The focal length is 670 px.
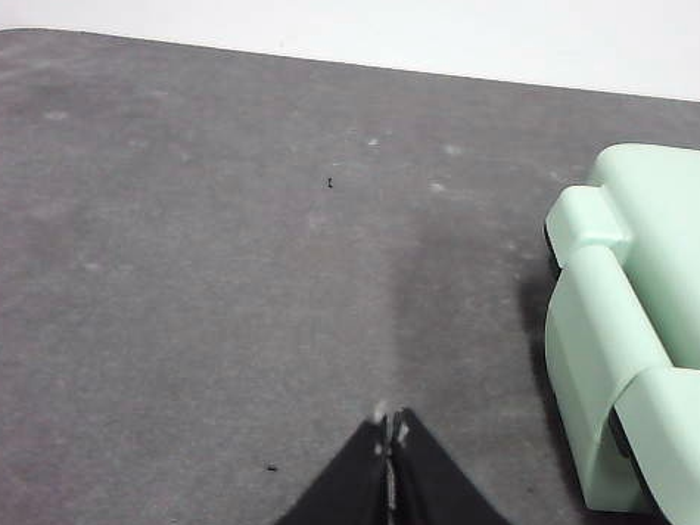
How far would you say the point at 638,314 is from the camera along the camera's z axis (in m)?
0.233

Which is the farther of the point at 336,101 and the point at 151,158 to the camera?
the point at 336,101

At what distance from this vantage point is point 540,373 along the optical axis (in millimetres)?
311

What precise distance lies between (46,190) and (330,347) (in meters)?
0.214

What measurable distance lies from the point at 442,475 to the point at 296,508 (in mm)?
21

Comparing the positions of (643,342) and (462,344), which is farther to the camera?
(462,344)

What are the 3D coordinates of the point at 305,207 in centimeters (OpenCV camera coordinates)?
(-2.8, -3.5, 42.5)

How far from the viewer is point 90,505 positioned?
237mm

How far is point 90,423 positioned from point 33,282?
0.343 feet

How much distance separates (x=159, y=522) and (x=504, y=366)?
0.540 feet

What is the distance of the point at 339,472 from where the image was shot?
3.75 inches

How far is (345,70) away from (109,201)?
1.090ft

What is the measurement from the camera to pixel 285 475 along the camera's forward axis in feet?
0.829

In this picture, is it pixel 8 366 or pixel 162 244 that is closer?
pixel 8 366

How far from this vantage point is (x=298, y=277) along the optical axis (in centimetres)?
36.0

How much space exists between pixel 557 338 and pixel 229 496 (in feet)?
0.477

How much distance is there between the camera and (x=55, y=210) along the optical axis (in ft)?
1.302

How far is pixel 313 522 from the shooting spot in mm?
83

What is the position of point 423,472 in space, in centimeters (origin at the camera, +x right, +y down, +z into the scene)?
(1.0, 3.0, 9.4)

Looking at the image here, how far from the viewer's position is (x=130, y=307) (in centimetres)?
32.8

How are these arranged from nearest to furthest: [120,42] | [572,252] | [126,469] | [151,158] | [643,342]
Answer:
[643,342], [126,469], [572,252], [151,158], [120,42]

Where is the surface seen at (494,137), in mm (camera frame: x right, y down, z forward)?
(121, -104, 555)

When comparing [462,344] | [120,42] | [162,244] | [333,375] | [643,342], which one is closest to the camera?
[643,342]
